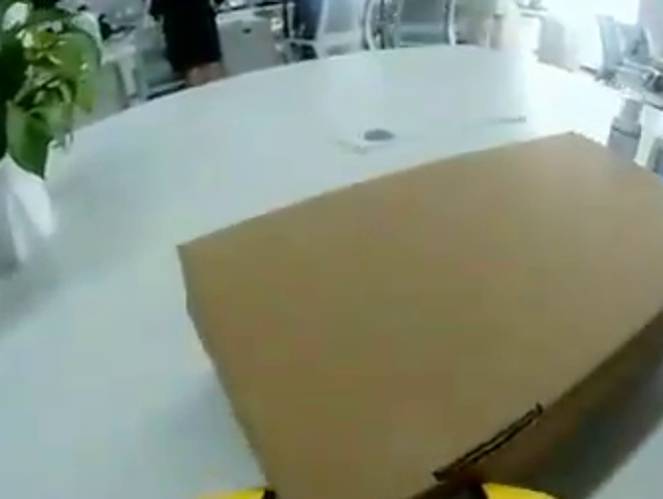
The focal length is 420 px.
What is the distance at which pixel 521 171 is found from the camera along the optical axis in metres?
0.218

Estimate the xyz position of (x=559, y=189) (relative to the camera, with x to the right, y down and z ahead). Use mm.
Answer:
(122, -36, 202)

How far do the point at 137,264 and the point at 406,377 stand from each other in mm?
307

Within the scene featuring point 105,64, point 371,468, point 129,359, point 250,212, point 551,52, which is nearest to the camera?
point 371,468

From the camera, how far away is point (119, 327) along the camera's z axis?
0.942ft

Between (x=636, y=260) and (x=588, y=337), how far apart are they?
0.205ft

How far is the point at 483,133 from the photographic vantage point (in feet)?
1.687

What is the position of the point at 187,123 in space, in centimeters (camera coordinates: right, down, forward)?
(-25.1, -22.1, 67.4)

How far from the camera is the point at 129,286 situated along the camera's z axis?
0.327 meters

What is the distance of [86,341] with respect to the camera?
0.279 metres

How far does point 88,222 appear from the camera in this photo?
17.18 inches

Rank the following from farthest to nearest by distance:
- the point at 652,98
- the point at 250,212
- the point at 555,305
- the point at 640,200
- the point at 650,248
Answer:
the point at 652,98
the point at 250,212
the point at 640,200
the point at 650,248
the point at 555,305

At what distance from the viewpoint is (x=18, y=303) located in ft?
1.086

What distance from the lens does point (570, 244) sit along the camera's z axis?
0.538 ft

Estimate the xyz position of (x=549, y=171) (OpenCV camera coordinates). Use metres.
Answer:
(0.125, -0.049, 0.218)

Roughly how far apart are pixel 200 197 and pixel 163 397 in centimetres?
25.3

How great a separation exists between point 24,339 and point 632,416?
1.504 feet

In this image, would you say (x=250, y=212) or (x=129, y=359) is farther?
(x=250, y=212)

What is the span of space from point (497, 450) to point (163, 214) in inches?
15.79

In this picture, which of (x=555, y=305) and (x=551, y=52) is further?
(x=551, y=52)

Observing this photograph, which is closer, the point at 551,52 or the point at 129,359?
the point at 129,359

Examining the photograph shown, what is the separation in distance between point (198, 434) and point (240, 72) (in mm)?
2960

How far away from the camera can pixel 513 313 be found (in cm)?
13.5
